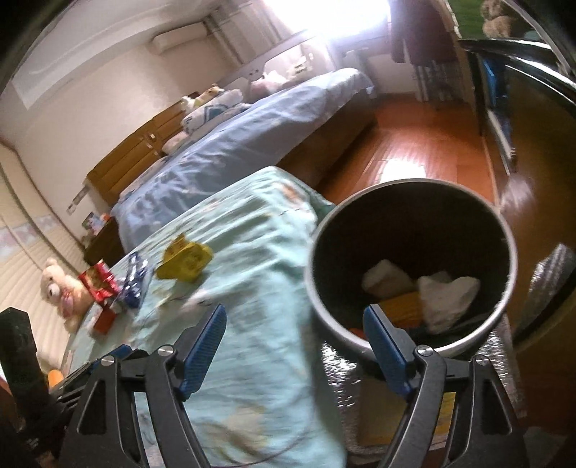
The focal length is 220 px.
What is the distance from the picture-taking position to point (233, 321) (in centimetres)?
18.0

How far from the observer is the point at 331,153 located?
113.4 cm

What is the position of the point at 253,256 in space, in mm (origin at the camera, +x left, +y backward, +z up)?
(40, -227, -9)

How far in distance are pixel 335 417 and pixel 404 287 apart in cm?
20.1

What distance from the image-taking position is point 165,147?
2.077 m

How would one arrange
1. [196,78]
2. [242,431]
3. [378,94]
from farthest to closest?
1. [196,78]
2. [378,94]
3. [242,431]

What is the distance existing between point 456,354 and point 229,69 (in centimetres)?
383.6

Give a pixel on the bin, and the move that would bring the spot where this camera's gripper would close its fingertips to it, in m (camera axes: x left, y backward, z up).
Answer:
(459, 347), offset (-0.106, 0.027, -0.028)

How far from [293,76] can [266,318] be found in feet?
6.886

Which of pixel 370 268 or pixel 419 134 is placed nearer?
pixel 370 268

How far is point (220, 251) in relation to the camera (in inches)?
10.36

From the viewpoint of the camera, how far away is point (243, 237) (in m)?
0.257

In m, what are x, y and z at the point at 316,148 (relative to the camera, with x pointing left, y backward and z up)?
(-0.122, -1.027, 0.491)

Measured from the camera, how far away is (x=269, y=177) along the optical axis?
1.126 feet

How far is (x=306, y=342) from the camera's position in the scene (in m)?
0.165

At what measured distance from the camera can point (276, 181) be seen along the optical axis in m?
0.336

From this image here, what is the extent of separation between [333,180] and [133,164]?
87.44 inches

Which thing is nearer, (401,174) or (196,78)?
(401,174)
